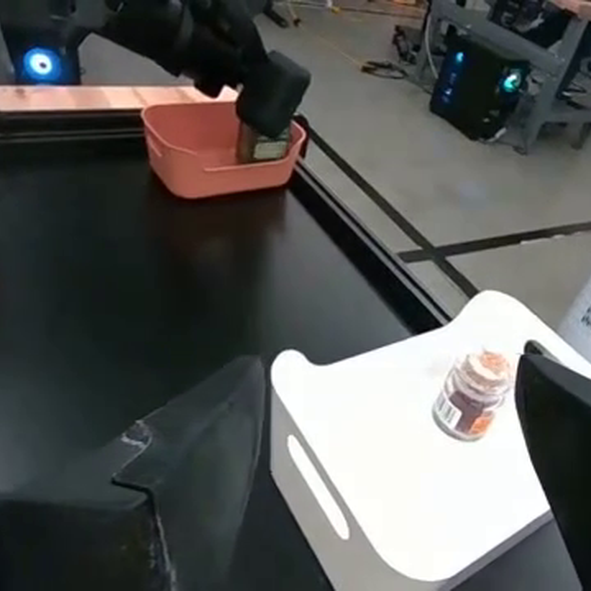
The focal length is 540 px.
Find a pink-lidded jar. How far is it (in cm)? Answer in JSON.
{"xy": [480, 378], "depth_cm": 34.3}
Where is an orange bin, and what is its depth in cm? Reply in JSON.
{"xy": [187, 128], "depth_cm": 58.0}
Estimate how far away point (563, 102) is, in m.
3.403
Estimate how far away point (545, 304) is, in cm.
204.8
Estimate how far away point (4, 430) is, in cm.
30.8
